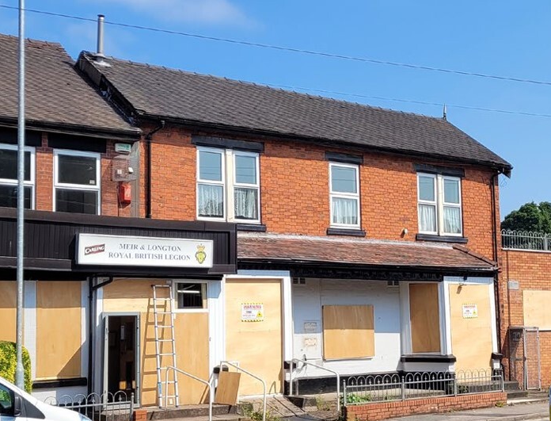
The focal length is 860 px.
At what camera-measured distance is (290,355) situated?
1993 centimetres

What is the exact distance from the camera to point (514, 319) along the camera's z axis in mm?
24569

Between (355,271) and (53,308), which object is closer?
(53,308)

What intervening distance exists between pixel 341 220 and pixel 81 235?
7.84 meters

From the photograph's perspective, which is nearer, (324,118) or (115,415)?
(115,415)

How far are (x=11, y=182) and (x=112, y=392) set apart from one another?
15.4 feet

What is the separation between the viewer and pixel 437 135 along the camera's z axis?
25868 mm

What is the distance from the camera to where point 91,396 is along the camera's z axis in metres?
16.6

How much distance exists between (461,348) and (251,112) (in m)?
8.36

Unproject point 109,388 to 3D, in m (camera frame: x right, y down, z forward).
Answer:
(-3.38, 3.62, 17.57)

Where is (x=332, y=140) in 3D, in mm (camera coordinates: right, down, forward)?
(1465, -1771, 21914)

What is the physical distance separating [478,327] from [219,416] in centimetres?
919

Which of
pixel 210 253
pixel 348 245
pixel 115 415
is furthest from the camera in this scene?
pixel 348 245

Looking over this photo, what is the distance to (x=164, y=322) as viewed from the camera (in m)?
18.0

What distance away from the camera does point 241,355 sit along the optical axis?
1918 centimetres

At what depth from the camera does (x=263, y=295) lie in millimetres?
19613

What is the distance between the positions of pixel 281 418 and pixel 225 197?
17.4 ft

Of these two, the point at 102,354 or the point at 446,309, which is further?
the point at 446,309

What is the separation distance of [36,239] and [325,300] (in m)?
8.14

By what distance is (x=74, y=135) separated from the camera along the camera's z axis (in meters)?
18.1

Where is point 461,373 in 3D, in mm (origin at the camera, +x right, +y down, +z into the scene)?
(4955, 4351, 22689)

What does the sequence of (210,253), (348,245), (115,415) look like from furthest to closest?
(348,245), (210,253), (115,415)

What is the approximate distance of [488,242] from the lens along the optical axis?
81.3ft
